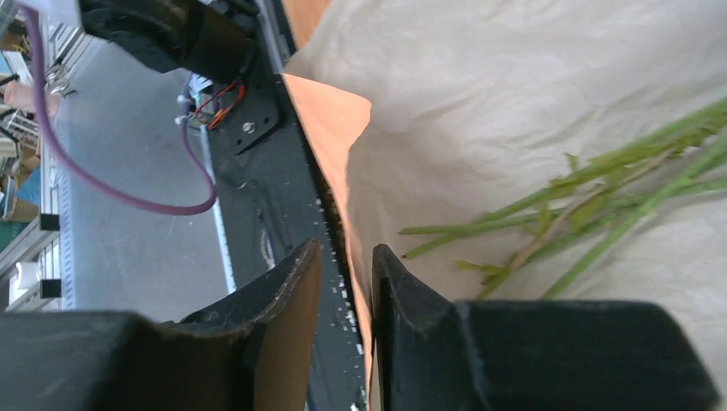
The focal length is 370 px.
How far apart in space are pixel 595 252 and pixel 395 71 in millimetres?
178

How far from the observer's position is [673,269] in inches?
6.89

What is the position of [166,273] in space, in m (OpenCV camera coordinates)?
(-0.217, 0.079, 0.411)

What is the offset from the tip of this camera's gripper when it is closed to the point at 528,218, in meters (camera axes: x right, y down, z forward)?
(0.101, -0.009, 0.058)

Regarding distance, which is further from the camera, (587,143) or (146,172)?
(146,172)

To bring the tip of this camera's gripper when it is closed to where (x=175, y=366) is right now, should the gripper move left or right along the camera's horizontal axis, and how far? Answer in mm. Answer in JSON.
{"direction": "left", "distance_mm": 17}

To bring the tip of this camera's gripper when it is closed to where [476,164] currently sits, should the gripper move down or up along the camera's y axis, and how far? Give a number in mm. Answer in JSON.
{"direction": "up", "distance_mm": 43}

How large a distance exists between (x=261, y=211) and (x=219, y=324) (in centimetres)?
28.0

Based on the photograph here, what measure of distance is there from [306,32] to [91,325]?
354 millimetres

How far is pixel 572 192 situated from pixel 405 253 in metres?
0.109

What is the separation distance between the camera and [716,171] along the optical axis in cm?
16.4

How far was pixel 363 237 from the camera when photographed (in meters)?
0.256

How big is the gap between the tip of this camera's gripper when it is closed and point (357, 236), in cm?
10.6

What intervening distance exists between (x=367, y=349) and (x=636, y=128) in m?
0.211

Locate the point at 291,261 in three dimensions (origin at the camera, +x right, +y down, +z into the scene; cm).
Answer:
(-2.1, 1.8, 11.5)

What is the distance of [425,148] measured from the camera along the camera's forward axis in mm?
256

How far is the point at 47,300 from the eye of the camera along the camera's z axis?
555 mm

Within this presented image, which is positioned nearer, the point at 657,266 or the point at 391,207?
the point at 657,266

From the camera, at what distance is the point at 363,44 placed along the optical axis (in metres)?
0.282

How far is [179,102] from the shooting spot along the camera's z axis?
17.24 inches

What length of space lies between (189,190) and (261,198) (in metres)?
0.122

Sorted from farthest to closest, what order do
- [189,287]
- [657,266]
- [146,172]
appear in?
[146,172], [189,287], [657,266]

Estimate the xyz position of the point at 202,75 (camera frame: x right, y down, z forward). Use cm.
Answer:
(-15.1, -12.3, 35.1)

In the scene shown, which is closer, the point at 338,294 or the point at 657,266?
the point at 657,266

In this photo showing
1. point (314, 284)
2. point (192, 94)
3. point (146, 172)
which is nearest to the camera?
point (314, 284)

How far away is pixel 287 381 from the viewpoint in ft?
0.301

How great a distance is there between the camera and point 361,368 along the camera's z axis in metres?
0.265
